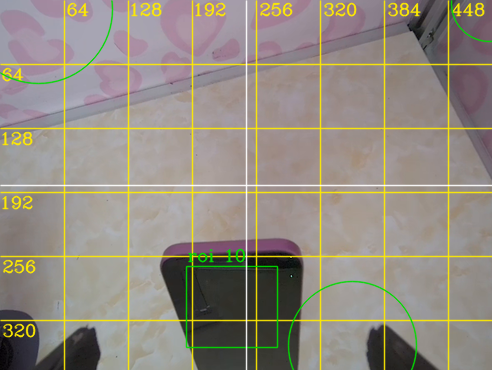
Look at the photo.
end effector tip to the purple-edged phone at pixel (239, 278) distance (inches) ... 2
